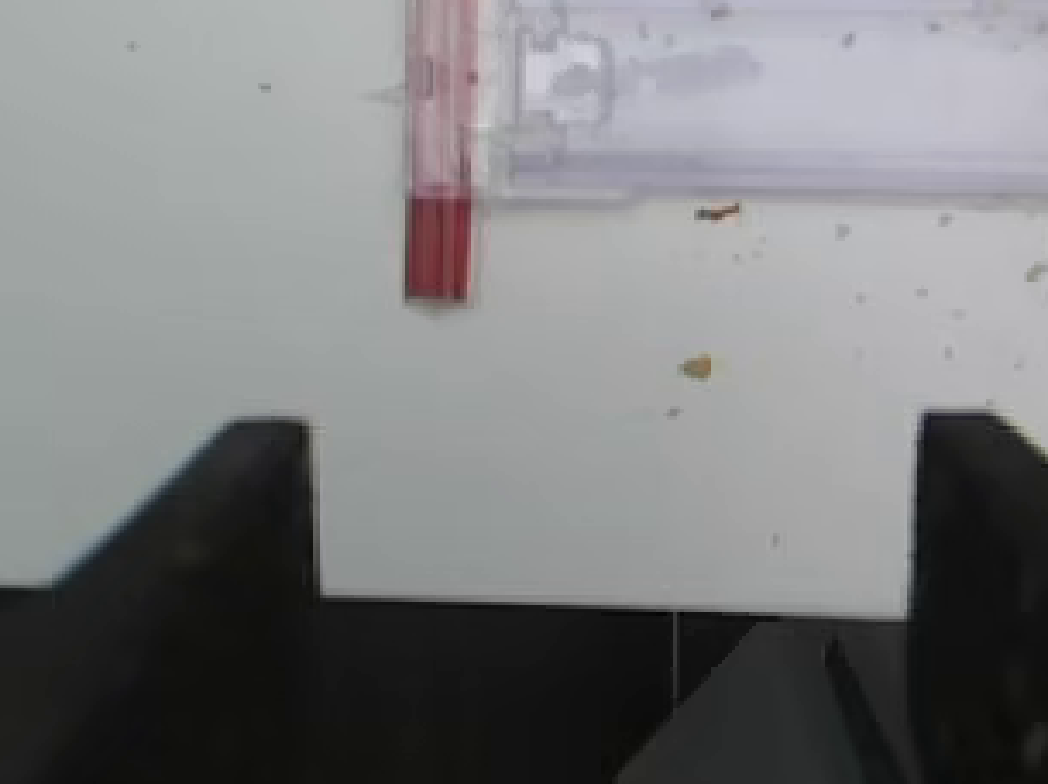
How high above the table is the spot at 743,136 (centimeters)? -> Roughly 0.0cm
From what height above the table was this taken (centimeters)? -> Roughly 27.1cm
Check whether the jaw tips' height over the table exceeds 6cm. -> Yes
